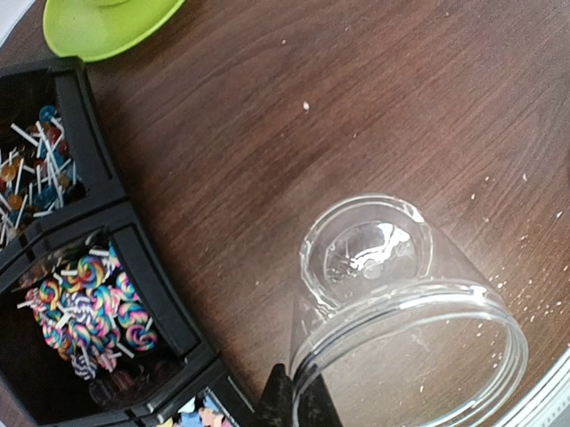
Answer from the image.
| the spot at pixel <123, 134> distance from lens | 19.6 centimeters |
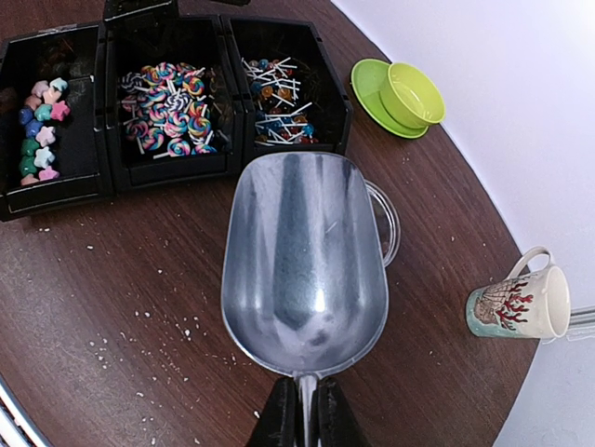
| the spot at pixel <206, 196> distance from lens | 30.9 centimeters |
